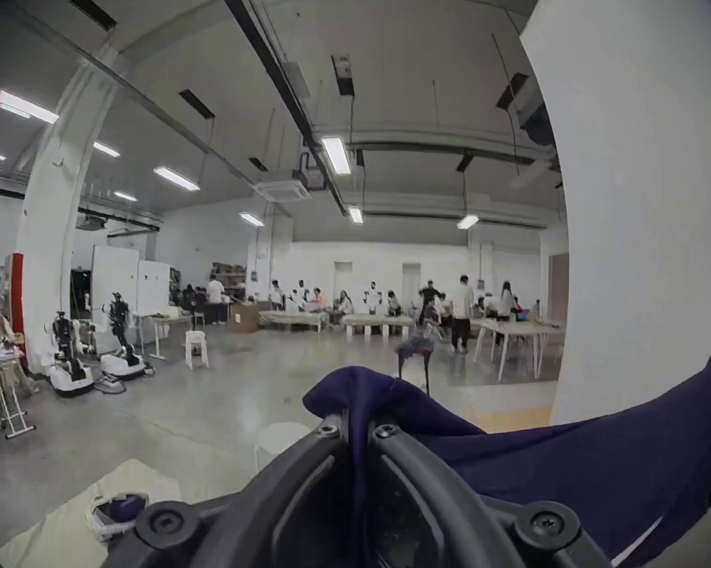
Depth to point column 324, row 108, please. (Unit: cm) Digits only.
523.4
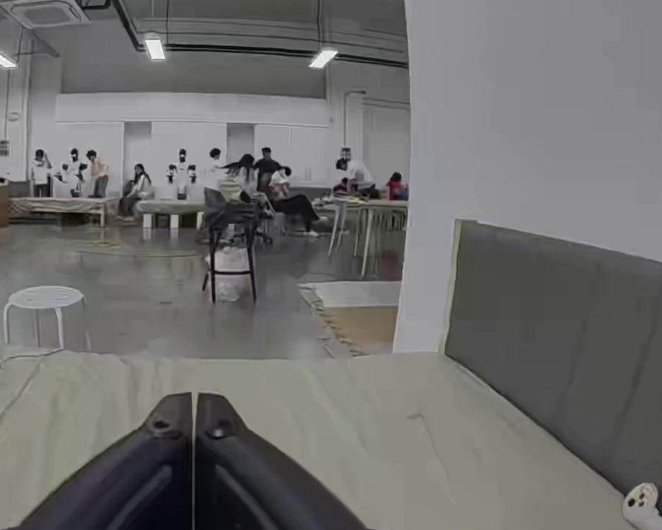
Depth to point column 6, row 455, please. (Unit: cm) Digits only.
48.6
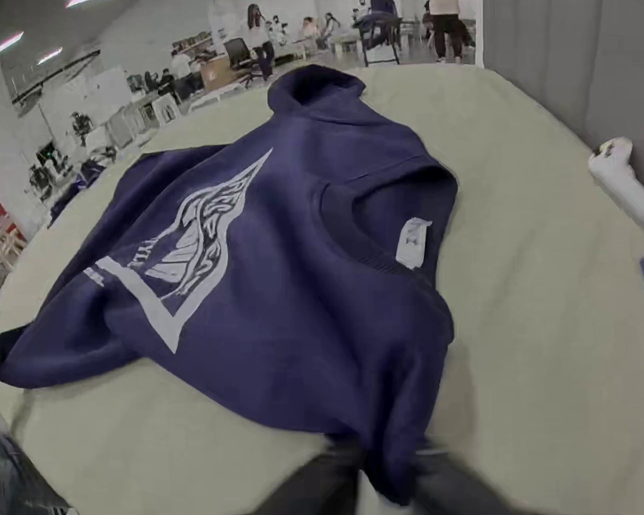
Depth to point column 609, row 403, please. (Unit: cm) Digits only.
8.5
